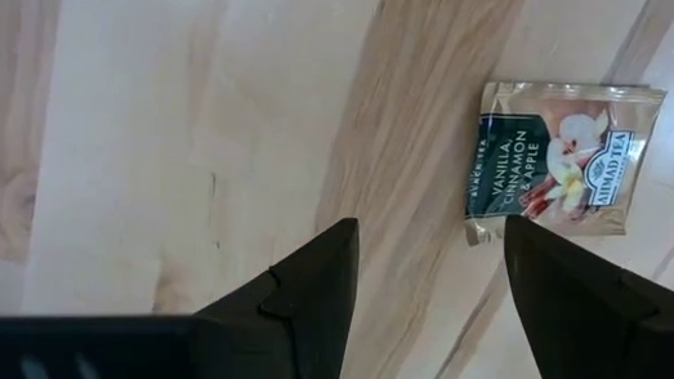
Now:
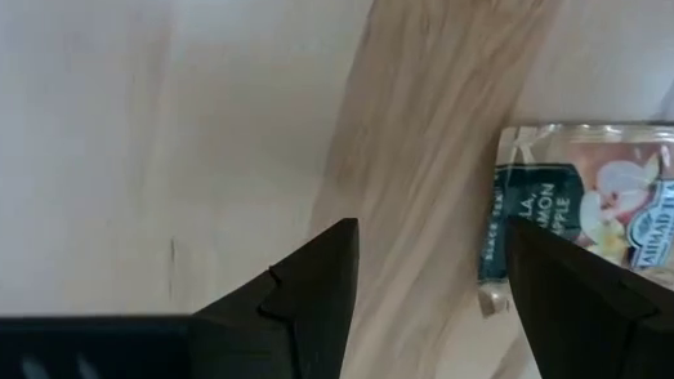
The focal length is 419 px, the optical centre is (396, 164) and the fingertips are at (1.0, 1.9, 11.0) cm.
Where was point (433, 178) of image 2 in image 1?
[431, 123]
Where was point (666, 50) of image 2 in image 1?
[611, 26]
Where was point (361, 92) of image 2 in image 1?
[375, 51]
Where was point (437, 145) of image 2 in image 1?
[434, 95]
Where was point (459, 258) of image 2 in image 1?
[450, 194]
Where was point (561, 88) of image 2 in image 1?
[532, 52]
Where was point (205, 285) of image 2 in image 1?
[239, 217]
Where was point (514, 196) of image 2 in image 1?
[495, 141]
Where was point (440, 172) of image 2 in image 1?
[436, 118]
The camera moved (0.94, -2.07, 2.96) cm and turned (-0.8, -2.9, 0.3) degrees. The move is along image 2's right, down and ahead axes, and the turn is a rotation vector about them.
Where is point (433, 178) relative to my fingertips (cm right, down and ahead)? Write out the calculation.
In image 1: (431, 123)
Lens distortion: small
With the camera's turn undone = (431, 123) rotated by (0.8, 2.9, -0.3) degrees = (452, 117)
Disparity in y = 117 − 178 = -61 px
Pixels from centre = 117 − 164 = -47 px
Depth = (focal length × move down − pixels from centre × move ahead) / disparity = (419 × (-2.07) − (-47) × 2.96) / (-61) = (-867.33 − (-139.12)) / (-61) = -728.21 / (-61) = 11.9 cm
Right of the camera = (x − centre x) × depth / focal length = (433 − 396) × 11.9 / 419 = 1.1 cm
Down from the camera = (y − centre y) × depth / focal length = (178 − 164) × 11.9 / 419 = 0.4 cm
From the fingertips = (right, down, depth) − fingertips = (1.1, 0.4, 11.9) − (1.0, 1.9, 11.0) = (0.1, -1.5, 0.9) cm
If I closed now, would that point be between the fingertips? maybe
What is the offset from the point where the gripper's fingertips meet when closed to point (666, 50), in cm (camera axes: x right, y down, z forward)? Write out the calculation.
In image 1: (611, 26)
Lens distortion: small
With the camera's turn undone = (611, 26) rotated by (0.8, 2.9, -0.3) degrees = (639, 14)
Disparity in y = 14 − 50 = -36 px
Pixels from centre = 14 − 164 = -150 px
Depth = (focal length × move down − pixels from centre × move ahead) / disparity = (419 × (-2.07) − (-150) × 2.96) / (-36) = (-867.33 − (-444)) / (-36) = -423.33 / (-36) = 11.8 cm
Right of the camera = (x − centre x) × depth / focal length = (666 − 396) × 11.8 / 419 = 7.6 cm
Down from the camera = (y − centre y) × depth / focal length = (50 − 164) × 11.8 / 419 = -3.2 cm
From the fingertips = (right, down, depth) − fingertips = (7.6, -3.2, 11.8) − (1.0, 1.9, 11.0) = (6.6, -5.1, 0.8) cm
If I closed now, would that point be between the fingertips? no
